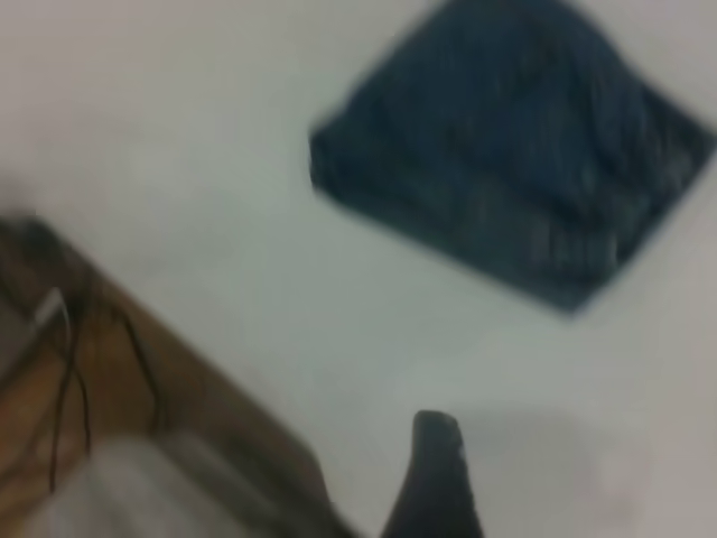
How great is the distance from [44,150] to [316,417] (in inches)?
13.11

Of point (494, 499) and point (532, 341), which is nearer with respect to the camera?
point (494, 499)

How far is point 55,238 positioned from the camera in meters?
0.58

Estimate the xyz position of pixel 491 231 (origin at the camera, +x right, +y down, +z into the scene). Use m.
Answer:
(0.107, -0.034, 0.528)

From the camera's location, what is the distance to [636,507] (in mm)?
486

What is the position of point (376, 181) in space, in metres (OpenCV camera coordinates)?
(0.020, -0.075, 0.547)

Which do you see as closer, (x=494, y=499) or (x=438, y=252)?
(x=494, y=499)

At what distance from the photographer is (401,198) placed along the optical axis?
21.30 inches

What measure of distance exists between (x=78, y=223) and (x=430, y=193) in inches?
11.77

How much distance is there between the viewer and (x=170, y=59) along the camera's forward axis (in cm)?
59.6

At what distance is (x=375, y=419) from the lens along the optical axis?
52.5cm

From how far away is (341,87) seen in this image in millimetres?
570

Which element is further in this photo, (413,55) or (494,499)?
(413,55)

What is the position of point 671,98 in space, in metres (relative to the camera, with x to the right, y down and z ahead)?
(0.237, -0.131, 0.511)

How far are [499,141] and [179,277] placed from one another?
0.917ft

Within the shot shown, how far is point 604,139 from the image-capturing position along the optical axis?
1.676 feet

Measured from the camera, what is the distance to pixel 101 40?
61.0 centimetres

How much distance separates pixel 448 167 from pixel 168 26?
27.9 cm

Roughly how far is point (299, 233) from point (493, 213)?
0.510 ft

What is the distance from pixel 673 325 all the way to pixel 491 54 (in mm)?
249

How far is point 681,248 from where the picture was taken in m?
0.51
